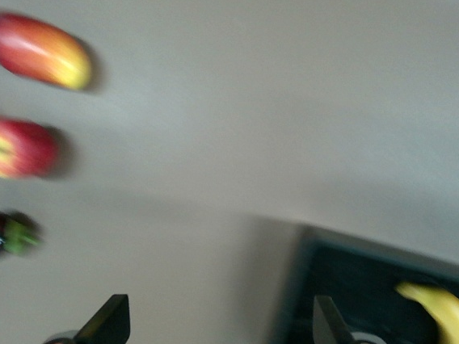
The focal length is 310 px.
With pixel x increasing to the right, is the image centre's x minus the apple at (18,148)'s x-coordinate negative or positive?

positive

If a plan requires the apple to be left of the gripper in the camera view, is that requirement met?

yes

